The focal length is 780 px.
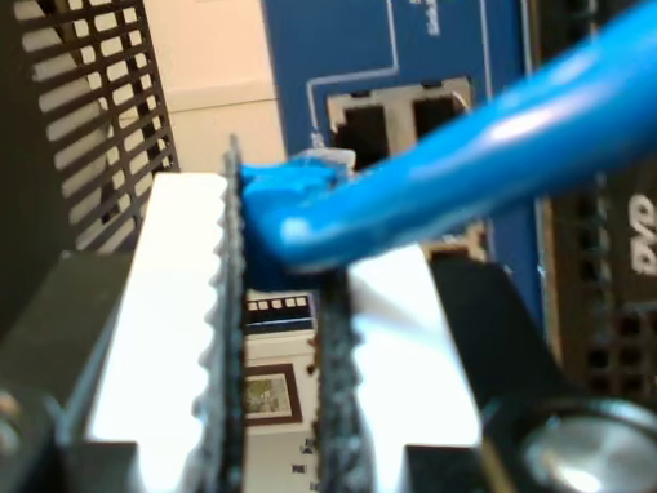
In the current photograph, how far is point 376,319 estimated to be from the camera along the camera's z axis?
3.34 inches

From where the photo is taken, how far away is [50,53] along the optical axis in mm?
409

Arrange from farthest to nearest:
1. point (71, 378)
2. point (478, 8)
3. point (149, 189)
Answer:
point (149, 189) → point (478, 8) → point (71, 378)

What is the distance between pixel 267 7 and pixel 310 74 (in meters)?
0.014

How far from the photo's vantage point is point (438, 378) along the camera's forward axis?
0.077 meters

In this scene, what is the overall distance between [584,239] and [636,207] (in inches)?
0.44

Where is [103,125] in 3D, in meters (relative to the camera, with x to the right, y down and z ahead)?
(-0.135, -0.073, 0.471)

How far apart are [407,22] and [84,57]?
352 millimetres

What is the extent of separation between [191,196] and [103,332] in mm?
31

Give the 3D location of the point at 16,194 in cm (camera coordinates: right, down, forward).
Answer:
(-14.4, -2.4, 36.1)

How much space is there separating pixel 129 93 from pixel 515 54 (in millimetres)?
415

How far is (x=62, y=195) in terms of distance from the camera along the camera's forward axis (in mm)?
407

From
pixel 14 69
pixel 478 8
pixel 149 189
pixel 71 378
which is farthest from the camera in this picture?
pixel 149 189

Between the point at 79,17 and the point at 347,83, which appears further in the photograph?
the point at 79,17

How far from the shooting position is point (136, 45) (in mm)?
541

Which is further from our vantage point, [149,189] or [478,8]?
[149,189]

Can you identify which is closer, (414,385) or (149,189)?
(414,385)

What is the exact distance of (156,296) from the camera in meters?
0.087

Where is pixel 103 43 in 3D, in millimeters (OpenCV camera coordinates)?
(-140, -126, 484)

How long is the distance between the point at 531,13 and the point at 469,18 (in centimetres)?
1.1

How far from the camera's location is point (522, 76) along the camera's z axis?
0.479 feet

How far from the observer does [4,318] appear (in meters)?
0.344

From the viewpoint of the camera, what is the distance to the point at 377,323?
0.276 feet
